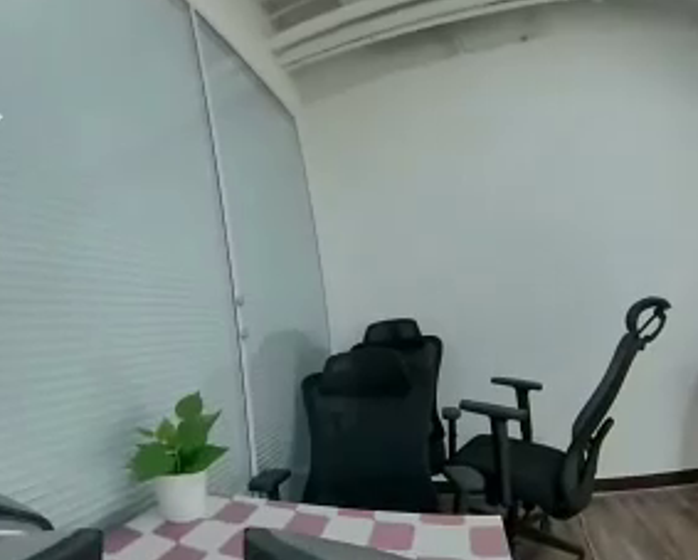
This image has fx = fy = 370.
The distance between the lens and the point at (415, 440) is 1.32 meters.
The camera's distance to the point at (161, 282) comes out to 0.79 meters.
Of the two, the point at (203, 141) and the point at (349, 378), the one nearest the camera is the point at (203, 141).
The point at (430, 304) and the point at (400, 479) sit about 1.15 meters from each other.
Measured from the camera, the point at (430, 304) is 2.24 meters away.
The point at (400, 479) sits 1.25 meters from the camera.
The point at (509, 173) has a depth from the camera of 2.24 meters.
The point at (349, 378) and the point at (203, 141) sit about 1.00 meters from each other.
